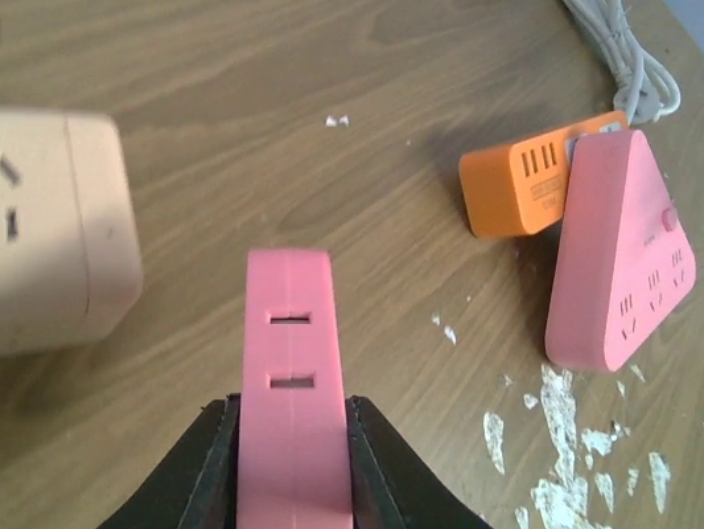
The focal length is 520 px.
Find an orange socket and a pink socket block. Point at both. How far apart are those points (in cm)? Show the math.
Orange socket: at (513, 180), depth ≈ 26.3 cm
Pink socket block: at (295, 493), depth ≈ 7.1 cm
Difference in the image plane ≈ 13.2 cm
Depth difference = 26.3 - 7.1 = 19.2 cm
Distance = √(difference in the image plane² + depth difference²) = √(13.2² + 19.2²) = 23.3 cm
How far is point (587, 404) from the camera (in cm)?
28.7
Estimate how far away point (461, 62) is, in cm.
35.7
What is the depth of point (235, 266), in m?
0.213
